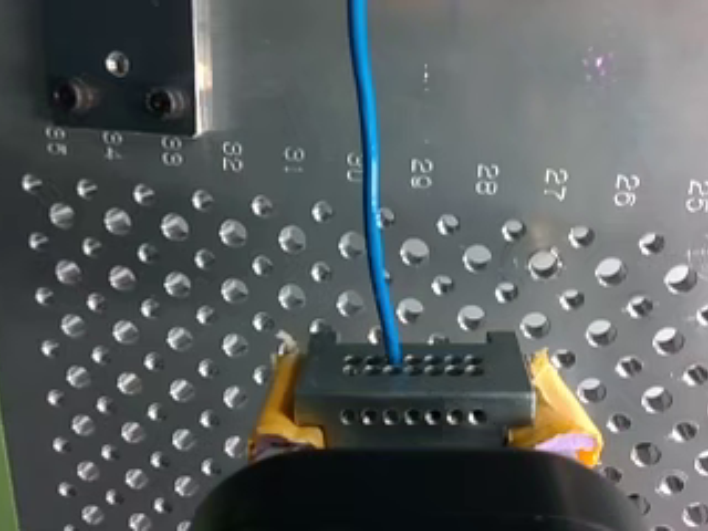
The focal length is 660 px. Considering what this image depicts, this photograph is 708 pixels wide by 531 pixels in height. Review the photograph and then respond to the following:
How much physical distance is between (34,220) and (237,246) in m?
0.072

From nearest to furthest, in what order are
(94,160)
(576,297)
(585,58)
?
1. (585,58)
2. (576,297)
3. (94,160)

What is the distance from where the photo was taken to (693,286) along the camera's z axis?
0.193 meters

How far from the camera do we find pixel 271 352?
23.0 centimetres

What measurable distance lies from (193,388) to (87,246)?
0.061 m

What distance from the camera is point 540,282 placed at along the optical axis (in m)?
0.202

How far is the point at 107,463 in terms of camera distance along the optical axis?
0.853 feet

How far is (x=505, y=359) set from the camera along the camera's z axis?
120 millimetres

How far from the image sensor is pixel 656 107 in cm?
18.2

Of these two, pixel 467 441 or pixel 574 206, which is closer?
pixel 467 441

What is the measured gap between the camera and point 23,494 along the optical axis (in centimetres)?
27.4

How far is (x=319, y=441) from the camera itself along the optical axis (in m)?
0.117

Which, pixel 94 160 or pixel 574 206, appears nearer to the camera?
pixel 574 206

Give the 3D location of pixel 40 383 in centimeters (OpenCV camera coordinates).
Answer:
(-11.6, 4.4, 25.6)

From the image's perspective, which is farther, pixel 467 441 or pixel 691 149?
pixel 691 149

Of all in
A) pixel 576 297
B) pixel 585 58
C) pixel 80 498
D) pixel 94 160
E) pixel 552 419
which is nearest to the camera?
pixel 552 419

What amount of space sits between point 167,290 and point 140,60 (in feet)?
0.244

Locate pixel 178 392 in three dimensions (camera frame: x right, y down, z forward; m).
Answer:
(-0.063, 0.046, 0.245)

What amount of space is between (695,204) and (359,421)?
5.05 inches

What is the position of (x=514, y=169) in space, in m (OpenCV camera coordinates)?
(0.047, -0.028, 0.195)

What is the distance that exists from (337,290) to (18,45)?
0.411 ft

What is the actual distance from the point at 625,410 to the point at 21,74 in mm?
220

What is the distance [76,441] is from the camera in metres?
0.260
